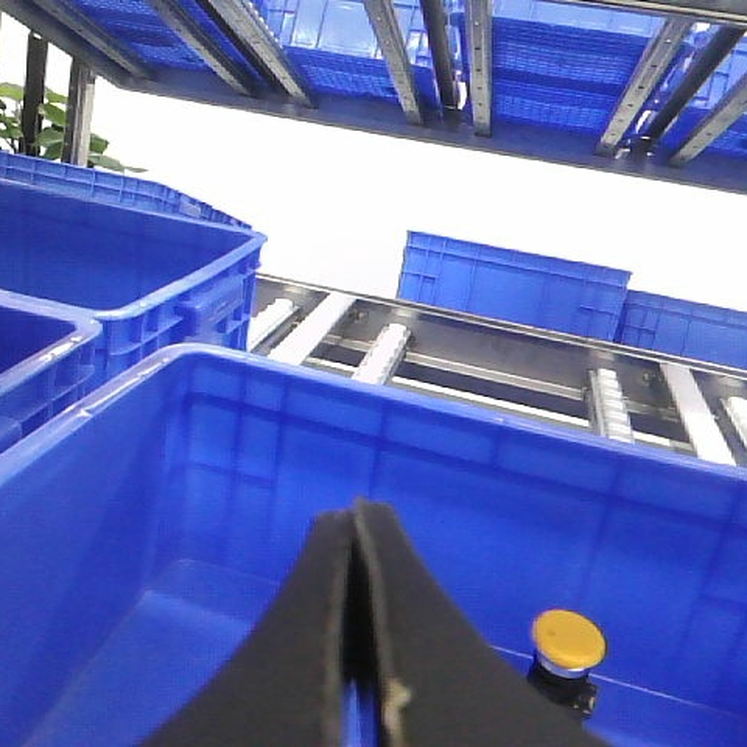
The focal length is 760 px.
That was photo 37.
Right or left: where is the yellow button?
right
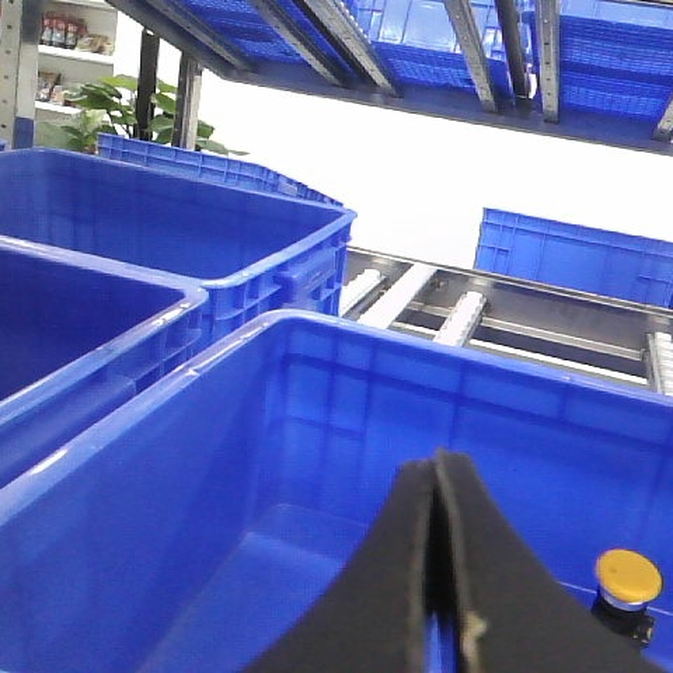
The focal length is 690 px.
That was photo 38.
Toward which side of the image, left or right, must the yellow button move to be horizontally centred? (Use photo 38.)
left
